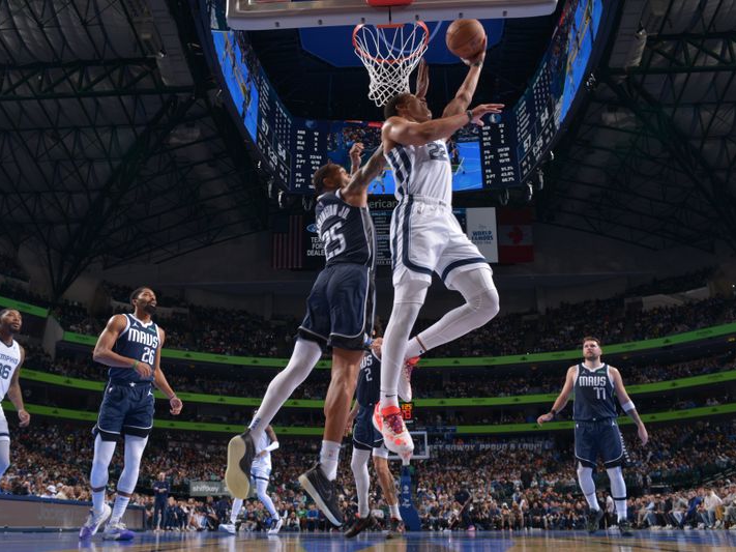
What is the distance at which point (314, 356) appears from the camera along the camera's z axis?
474cm

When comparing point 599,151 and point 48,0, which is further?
point 599,151

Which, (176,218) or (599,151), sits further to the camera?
(176,218)

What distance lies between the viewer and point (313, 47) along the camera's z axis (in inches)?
985

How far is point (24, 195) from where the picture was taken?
31125 millimetres

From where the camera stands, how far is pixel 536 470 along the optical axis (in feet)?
105

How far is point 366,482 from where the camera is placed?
25.3 feet

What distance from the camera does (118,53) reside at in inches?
897

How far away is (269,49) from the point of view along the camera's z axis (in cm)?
2613

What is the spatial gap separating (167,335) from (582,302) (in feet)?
78.8

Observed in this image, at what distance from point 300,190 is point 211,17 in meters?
7.95

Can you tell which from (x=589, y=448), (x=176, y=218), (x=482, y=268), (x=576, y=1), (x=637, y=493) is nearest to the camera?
(x=482, y=268)

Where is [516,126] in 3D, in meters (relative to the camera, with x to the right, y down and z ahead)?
(5.16, -5.20, 23.76)

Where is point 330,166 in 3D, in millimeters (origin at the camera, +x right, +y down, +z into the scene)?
(-299, -883, 5504)

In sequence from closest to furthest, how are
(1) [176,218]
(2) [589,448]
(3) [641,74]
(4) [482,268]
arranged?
(4) [482,268] → (2) [589,448] → (3) [641,74] → (1) [176,218]

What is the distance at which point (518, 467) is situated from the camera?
3254cm

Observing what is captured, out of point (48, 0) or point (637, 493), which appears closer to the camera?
point (48, 0)

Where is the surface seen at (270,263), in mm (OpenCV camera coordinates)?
(-5597, -715, 39419)

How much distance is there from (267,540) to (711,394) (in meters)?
34.6

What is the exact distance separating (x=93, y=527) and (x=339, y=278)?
4.22m

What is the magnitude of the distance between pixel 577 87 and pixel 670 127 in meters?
8.23

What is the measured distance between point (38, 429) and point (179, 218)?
1231cm

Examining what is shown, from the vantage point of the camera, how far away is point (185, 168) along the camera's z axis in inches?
1166
